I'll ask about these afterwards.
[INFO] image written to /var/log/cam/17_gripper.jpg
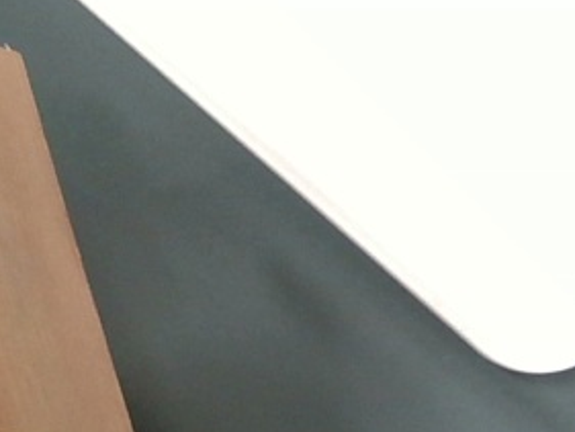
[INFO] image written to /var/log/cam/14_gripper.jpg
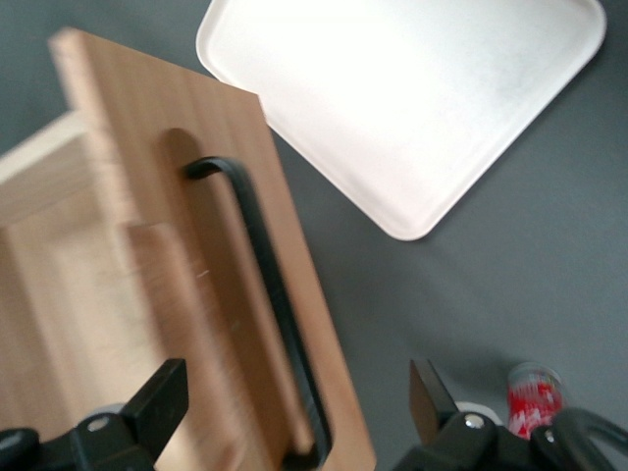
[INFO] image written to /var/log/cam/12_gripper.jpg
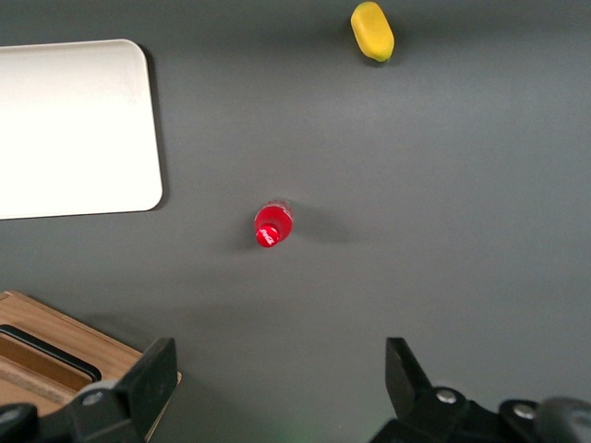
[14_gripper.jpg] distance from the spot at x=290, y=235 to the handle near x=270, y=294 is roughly 9cm
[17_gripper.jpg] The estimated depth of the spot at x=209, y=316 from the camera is 40cm.
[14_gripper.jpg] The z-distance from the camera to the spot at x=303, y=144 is 45cm.
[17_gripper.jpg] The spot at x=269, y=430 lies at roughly 39cm from the camera.
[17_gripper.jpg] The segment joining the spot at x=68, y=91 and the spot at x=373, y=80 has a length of 17cm.
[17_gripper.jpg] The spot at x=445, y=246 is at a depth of 35cm.
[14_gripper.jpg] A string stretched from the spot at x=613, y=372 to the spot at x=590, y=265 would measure 11cm.
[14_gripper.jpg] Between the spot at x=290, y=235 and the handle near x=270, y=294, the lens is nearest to the handle near x=270, y=294.
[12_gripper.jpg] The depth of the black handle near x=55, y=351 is 52cm.
